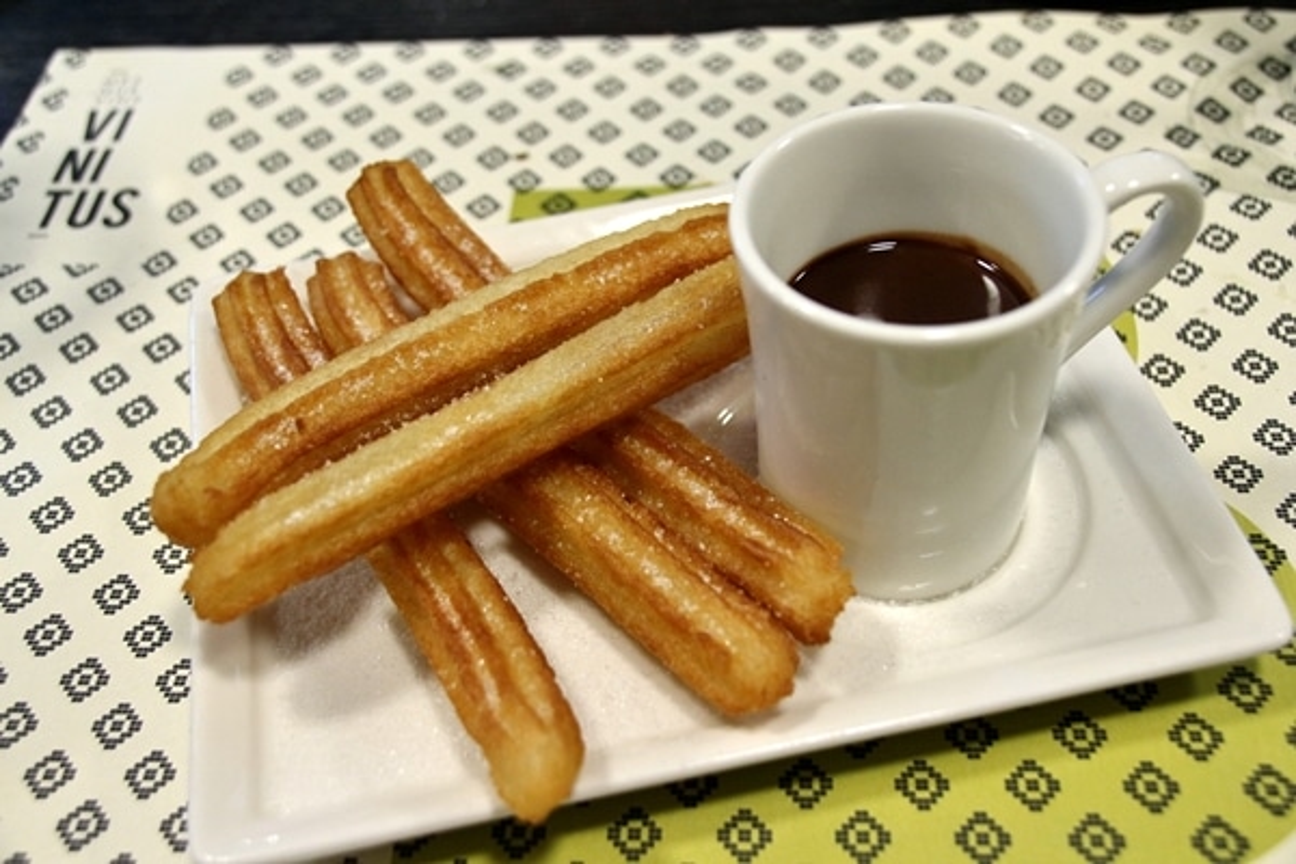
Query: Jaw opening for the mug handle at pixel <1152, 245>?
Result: 23 millimeters
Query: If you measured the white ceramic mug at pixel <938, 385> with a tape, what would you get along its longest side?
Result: 93 millimeters
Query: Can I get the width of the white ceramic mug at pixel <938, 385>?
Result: 66 millimeters
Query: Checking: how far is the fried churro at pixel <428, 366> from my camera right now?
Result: 376 millimeters
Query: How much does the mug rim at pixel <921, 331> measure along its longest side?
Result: 66 millimeters
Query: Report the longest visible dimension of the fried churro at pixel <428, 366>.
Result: 129 millimeters
